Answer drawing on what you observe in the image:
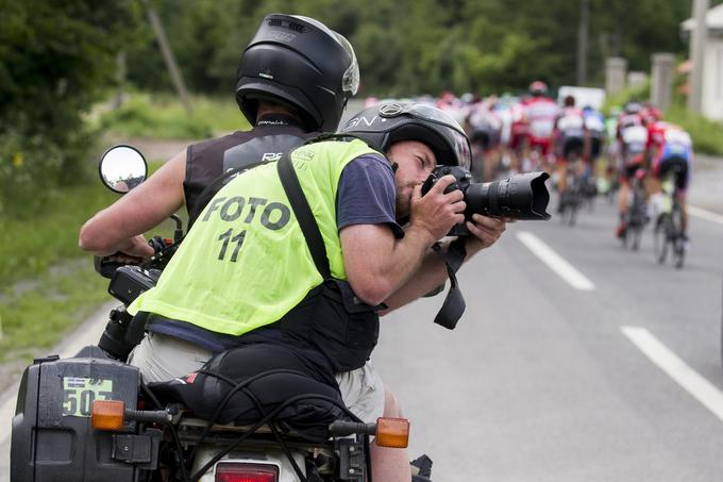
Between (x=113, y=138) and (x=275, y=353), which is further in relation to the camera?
(x=113, y=138)

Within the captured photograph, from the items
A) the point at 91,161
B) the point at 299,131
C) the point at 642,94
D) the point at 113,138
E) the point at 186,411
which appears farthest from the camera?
the point at 642,94

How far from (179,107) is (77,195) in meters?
41.9

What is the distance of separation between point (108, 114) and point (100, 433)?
4578 centimetres

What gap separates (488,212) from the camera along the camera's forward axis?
3.85m

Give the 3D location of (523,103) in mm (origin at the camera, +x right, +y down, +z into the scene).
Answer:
(3142, -2658, 29547)

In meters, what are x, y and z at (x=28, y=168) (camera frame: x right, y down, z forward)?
(-4.25, -0.92, 19.44)

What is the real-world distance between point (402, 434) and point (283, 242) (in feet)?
1.76

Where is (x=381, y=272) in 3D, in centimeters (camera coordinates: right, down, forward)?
(5, 8, 363)

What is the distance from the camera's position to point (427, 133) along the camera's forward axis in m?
3.93

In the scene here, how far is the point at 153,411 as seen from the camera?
353cm

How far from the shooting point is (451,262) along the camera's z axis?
160 inches

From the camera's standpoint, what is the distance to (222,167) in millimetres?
4133

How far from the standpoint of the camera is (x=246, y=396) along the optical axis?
11.5 feet

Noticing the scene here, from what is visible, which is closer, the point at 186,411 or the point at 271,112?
the point at 186,411

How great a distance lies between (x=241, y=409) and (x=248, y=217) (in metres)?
0.47

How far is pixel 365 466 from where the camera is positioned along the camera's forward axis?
12.3ft

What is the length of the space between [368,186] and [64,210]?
15086mm

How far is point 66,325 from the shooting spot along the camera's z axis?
415 inches

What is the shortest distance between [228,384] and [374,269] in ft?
1.44

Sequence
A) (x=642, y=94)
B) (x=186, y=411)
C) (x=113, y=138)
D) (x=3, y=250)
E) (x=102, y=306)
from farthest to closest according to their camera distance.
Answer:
(x=642, y=94) → (x=113, y=138) → (x=3, y=250) → (x=102, y=306) → (x=186, y=411)

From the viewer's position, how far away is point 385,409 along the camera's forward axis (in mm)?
4211

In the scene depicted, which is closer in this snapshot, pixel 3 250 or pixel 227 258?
pixel 227 258
